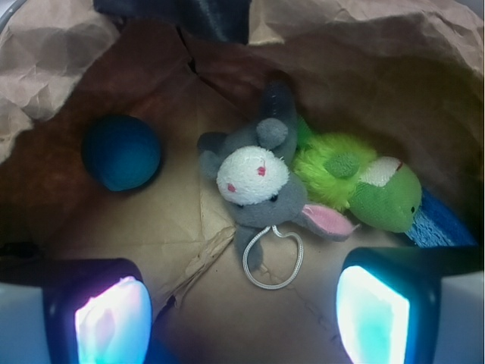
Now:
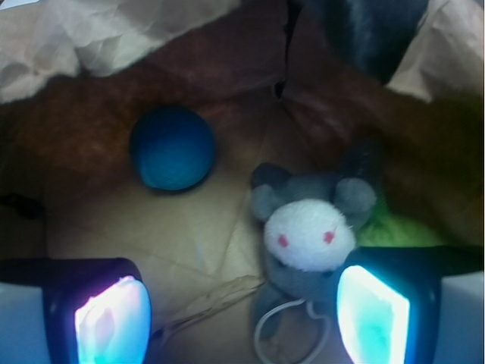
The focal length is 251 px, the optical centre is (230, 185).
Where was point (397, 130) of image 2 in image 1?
[293, 67]
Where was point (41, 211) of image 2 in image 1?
[36, 250]
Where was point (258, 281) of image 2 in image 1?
[234, 229]
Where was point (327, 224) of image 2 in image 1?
[257, 161]
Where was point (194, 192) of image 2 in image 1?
[156, 180]
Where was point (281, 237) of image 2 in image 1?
[229, 185]
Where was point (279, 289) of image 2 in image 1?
[248, 226]
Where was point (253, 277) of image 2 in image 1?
[229, 228]
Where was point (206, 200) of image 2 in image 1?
[169, 183]
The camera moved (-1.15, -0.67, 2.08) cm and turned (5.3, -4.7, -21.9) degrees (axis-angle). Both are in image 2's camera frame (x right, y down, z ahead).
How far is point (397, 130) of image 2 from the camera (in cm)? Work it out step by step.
In image 1: (293, 67)
Lens distortion: too large to triangulate
Estimated depth ≈ 10.0 cm
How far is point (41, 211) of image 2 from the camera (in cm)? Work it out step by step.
In image 1: (36, 250)
Lens distortion: too large to triangulate
Estimated depth ≈ 13.4 cm
